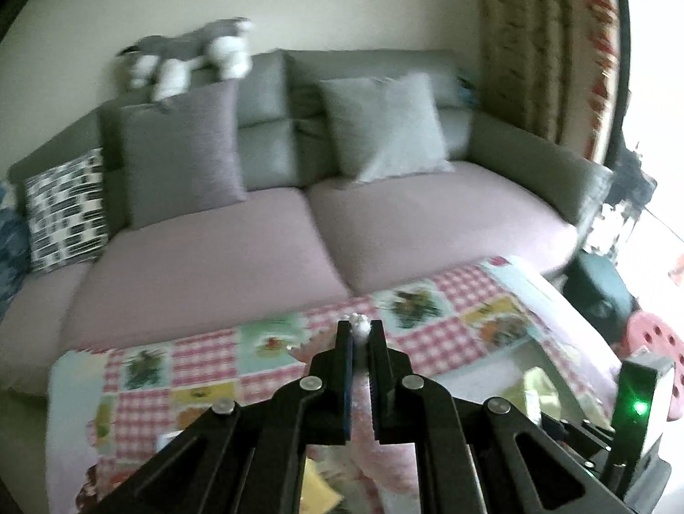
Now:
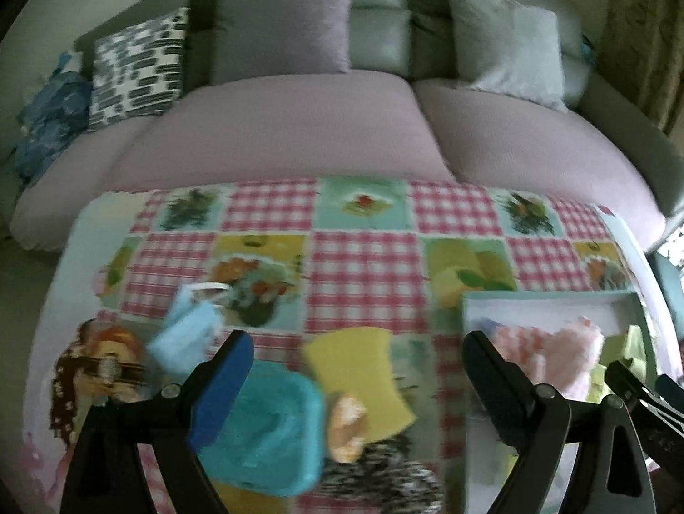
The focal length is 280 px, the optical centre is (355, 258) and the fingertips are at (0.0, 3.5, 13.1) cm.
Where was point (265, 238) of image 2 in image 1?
[206, 389]
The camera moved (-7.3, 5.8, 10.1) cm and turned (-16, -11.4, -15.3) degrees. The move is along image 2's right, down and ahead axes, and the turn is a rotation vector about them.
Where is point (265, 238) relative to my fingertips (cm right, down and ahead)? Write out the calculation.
Match in image 1: (206, 389)
Lens distortion: too large to triangulate
Depth by eye ≈ 31.9 cm
Right of the camera ≈ -10.8 cm
Down from the camera ≈ -2.3 cm
Offset = (right, down, depth) - fingertips = (-10.8, -2.3, 31.9) - (0.0, 3.5, 13.1) = (-10.8, -5.8, 18.8) cm
Would closing now pinch that exact spot? no
